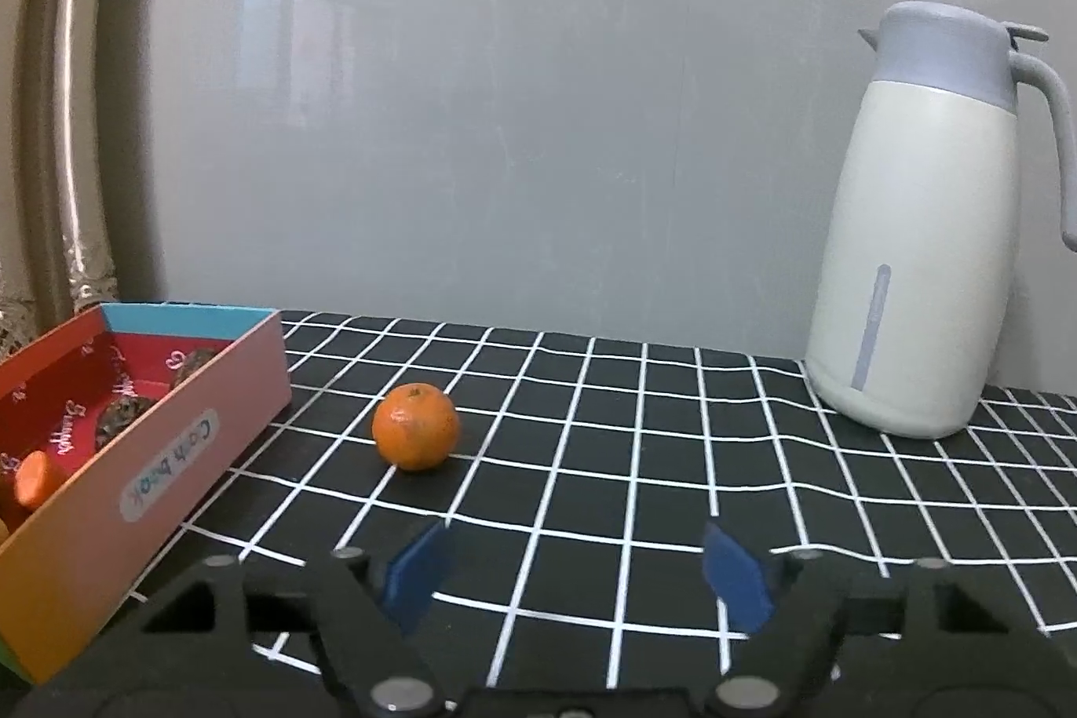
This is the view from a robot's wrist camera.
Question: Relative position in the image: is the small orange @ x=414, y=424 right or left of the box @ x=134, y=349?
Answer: right

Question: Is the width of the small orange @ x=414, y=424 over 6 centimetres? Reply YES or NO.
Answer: NO

